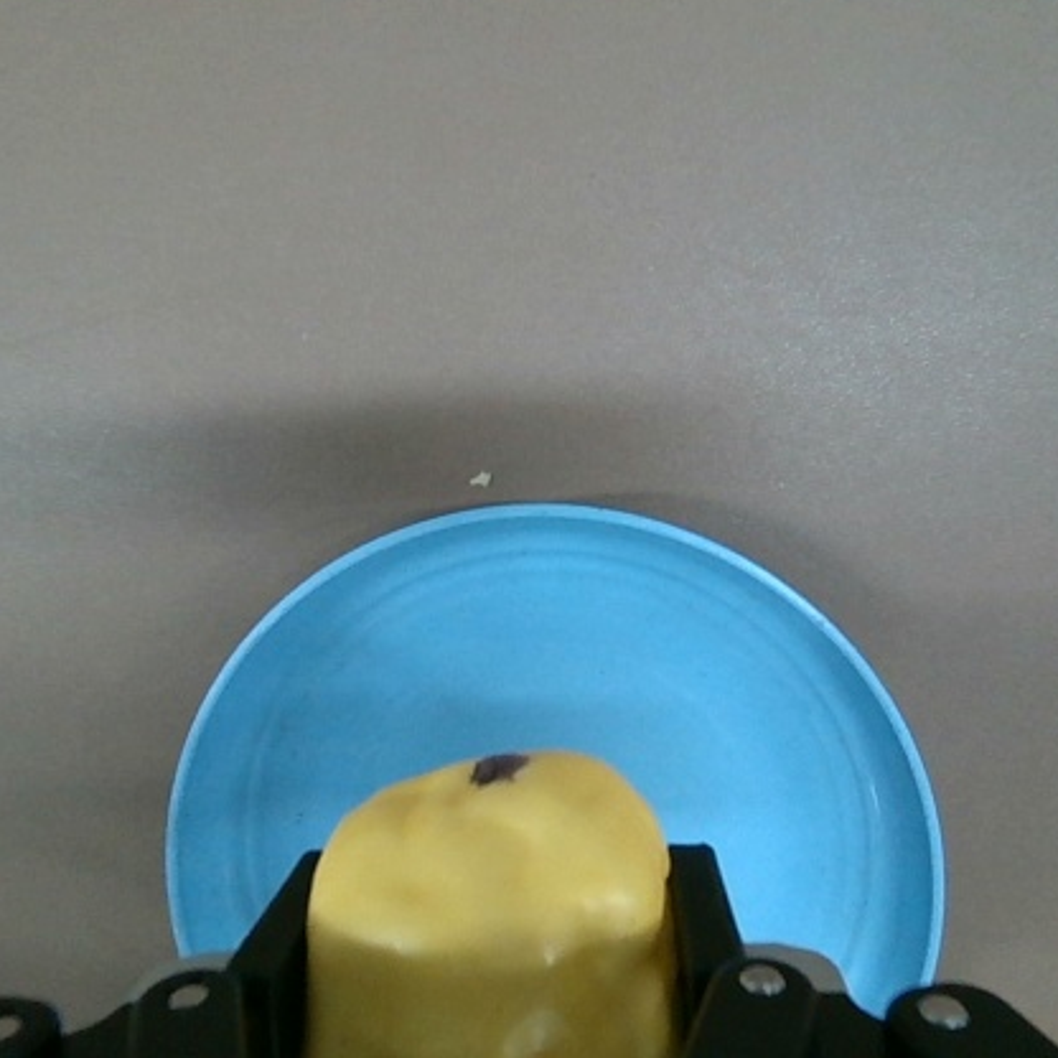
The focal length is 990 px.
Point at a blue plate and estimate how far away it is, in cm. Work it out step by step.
Position in the image: (771, 687)
Endpoints: (199, 714), (926, 775)
Span in the image = sqrt((926 - 199)^2 + (775 - 714)^2) = 730 px
Actual span ≈ 17.8 cm
Distance = focal length * actual span / span in the image = 990 * 17.8 / 730 = 24.1 cm
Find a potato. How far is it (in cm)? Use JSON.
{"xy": [487, 942], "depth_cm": 12.0}
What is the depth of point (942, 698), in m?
0.26
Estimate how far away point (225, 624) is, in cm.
26.9
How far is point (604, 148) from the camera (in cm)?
24.6
